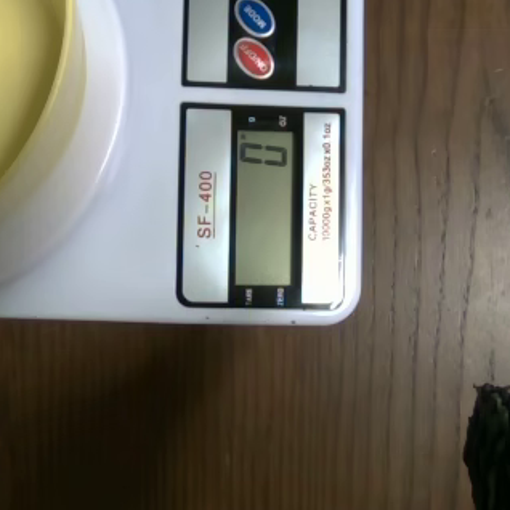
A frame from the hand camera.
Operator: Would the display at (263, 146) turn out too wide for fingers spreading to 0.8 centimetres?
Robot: yes
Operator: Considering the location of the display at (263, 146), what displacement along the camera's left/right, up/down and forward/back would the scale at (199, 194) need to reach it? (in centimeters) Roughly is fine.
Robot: 2 right, 2 up and 0 forward
